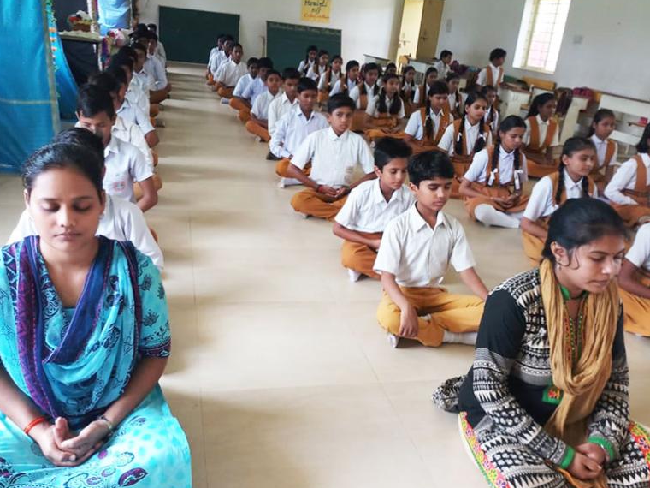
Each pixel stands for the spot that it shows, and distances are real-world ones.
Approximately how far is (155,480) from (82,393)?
301 mm

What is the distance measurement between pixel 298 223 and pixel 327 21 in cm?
1131

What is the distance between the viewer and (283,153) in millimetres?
5037

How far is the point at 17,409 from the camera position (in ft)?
4.33

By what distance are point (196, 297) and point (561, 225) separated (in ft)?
5.63

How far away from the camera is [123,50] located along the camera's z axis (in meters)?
5.72

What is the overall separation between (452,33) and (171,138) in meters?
8.38

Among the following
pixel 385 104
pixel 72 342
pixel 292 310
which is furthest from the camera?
pixel 385 104

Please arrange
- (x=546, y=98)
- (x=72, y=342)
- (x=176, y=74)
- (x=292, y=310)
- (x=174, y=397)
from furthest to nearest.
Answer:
(x=176, y=74), (x=546, y=98), (x=292, y=310), (x=174, y=397), (x=72, y=342)

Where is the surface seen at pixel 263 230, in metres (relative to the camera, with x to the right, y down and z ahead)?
(-0.40, -0.09, 3.53)

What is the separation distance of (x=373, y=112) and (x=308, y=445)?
19.0 ft

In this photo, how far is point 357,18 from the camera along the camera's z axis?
13742 millimetres

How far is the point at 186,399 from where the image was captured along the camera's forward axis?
189 centimetres

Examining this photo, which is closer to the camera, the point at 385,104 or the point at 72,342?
the point at 72,342

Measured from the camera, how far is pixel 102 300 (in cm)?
131

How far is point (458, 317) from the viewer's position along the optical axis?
2.37 m

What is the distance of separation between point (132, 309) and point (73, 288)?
15 centimetres

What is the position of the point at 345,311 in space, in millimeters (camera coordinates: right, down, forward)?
(101, 325, 2618)

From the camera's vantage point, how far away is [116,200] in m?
2.35

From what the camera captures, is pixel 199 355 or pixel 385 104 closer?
pixel 199 355

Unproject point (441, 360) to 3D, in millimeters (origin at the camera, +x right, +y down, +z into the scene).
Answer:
(492, 492, 2285)

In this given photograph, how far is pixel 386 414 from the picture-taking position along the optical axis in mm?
1926
